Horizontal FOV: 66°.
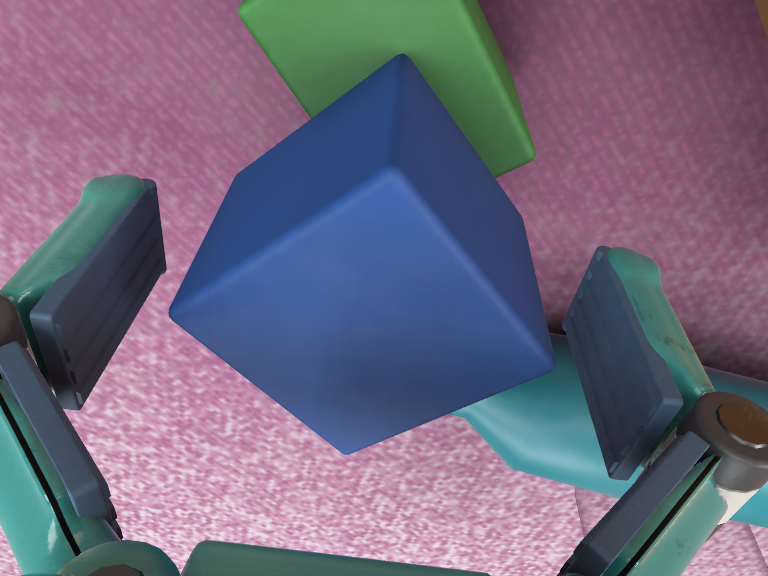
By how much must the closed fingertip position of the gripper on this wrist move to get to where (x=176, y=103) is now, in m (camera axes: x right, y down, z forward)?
(-0.062, -0.049, 0.046)

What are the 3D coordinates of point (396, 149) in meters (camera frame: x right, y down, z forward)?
(0.002, -0.020, 0.086)

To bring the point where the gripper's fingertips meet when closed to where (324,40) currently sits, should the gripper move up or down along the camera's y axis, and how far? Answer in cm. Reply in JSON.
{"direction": "up", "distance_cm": 4.2}

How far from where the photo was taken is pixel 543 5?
0.521ft

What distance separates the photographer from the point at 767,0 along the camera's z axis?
14.4 centimetres

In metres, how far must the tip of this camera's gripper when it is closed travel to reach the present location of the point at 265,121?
0.074

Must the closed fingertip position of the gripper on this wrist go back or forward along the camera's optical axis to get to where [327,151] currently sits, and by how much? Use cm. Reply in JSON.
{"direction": "back", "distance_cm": 3.2}

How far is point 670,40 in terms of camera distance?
163 millimetres

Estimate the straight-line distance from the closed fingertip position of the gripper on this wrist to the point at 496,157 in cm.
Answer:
3.5

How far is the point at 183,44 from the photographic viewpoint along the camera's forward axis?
0.559 feet

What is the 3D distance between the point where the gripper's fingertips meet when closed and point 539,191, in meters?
0.083

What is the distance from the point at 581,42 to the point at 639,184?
52 millimetres

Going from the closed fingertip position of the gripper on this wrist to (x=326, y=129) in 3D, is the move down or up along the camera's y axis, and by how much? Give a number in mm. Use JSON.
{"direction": "up", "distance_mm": 23}

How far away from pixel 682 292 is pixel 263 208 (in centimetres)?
17.4

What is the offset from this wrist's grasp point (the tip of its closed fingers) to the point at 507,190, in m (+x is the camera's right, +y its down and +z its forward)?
(0.043, -0.025, 0.059)

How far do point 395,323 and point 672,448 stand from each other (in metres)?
0.047

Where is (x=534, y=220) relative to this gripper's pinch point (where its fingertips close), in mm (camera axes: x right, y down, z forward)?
(54, -15, 66)

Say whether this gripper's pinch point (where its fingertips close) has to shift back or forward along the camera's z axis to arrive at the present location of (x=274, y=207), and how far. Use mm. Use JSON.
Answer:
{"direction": "back", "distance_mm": 34}

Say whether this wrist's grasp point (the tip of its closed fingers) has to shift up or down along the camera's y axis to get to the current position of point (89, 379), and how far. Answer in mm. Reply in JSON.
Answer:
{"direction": "down", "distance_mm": 24}

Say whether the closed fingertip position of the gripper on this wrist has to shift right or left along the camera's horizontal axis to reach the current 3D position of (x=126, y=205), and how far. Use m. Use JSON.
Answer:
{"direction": "left", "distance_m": 0.049}
